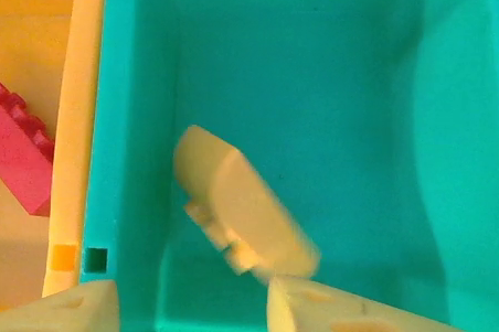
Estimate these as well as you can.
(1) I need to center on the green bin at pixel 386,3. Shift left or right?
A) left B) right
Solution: B)
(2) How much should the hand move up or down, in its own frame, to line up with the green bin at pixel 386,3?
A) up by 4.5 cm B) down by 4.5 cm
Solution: A)
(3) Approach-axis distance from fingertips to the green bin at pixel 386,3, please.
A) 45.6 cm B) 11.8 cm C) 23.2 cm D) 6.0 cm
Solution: B)
